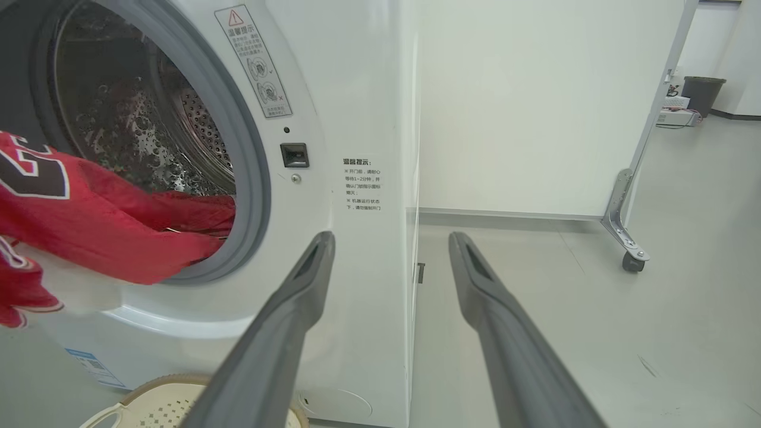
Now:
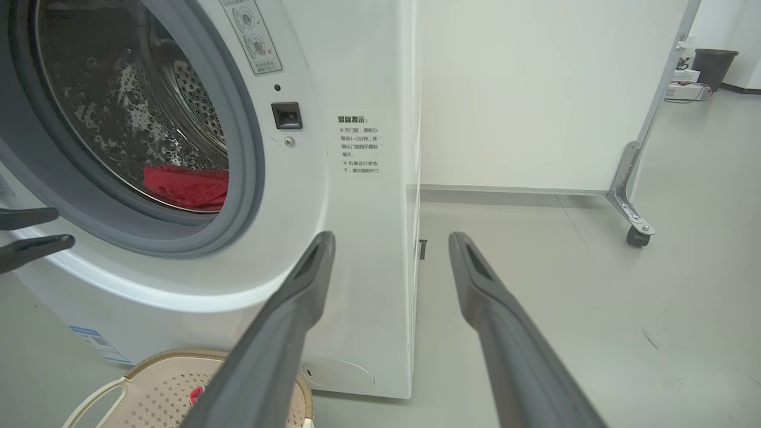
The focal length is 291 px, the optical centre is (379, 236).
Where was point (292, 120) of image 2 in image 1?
[299, 159]
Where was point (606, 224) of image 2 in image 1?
[602, 250]
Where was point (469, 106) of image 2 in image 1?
[466, 134]
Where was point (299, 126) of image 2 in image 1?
[306, 165]
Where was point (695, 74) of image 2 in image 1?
[685, 100]
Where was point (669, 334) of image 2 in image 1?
[666, 361]
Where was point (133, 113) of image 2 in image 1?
[140, 138]
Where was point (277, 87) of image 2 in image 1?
[286, 129]
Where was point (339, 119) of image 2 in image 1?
[344, 161]
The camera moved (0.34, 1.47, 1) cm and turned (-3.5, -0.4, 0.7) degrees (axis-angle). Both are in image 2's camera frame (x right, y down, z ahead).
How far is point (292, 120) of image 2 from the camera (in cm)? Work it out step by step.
Match in image 1: (299, 159)
Lens distortion: small
With the camera's turn undone = (299, 159) rotated by (3.5, 0.4, -0.7) degrees = (299, 141)
Disparity in y = 141 - 120 = 21 px
Pixels from centre = 141 - 236 = -95 px
Depth = (focal length * move down - pixels from centre * move ahead) / disparity = (291 * 1.47 - (-95) * 1) / 21 = (427.77 - (-95)) / 21 = 522.77 / 21 = 24.9 cm
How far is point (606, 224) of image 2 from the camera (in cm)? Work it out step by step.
Match in image 1: (602, 250)
Lens distortion: small
With the camera's turn undone = (602, 250) rotated by (3.5, 0.4, -0.7) degrees = (605, 229)
Disparity in y = 229 - 224 = 5 px, too small to triangulate
Estimated depth: about 89.4 cm
